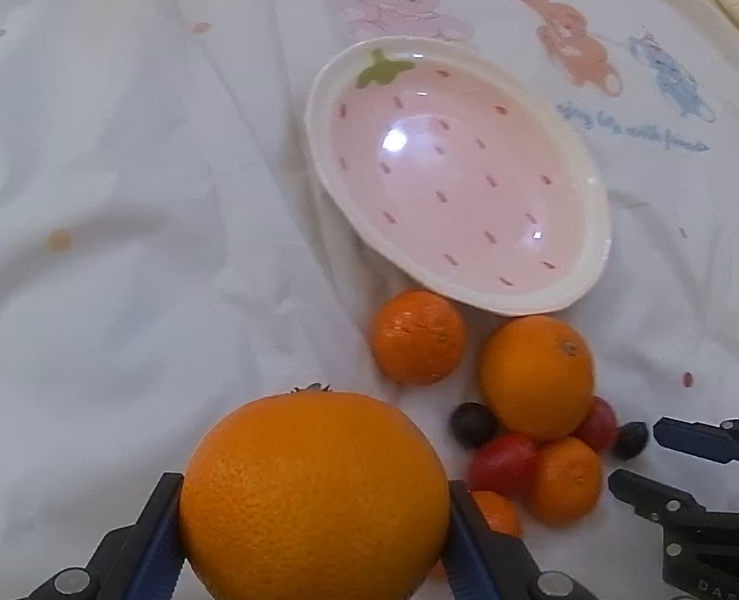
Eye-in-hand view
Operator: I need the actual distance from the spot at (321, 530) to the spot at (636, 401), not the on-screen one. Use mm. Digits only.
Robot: 254
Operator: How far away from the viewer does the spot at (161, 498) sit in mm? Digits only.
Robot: 91
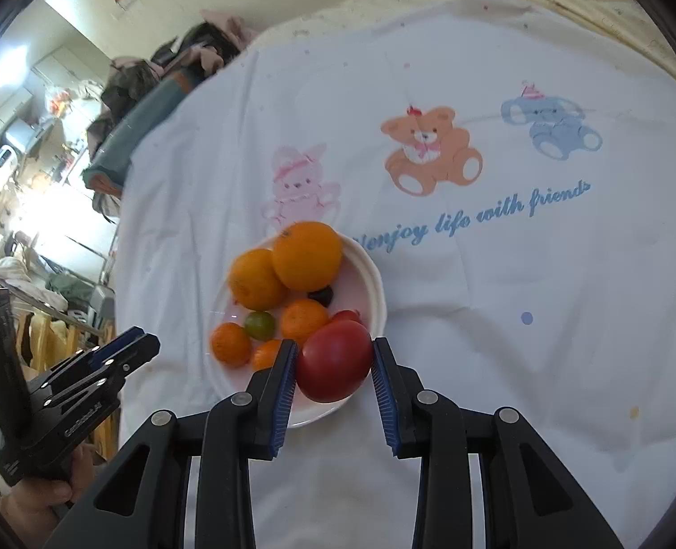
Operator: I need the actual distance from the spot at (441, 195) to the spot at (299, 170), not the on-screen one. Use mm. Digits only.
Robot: 188
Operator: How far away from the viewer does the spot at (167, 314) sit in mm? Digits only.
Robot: 317
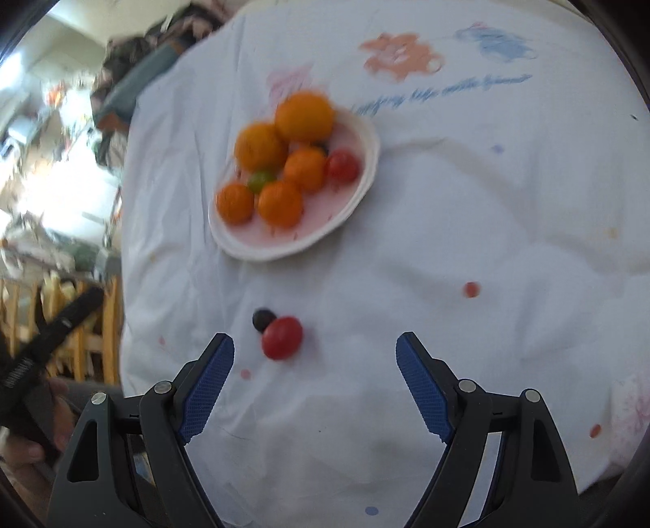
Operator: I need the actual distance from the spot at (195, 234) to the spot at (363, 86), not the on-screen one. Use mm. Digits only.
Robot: 275
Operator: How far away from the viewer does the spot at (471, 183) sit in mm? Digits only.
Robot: 165
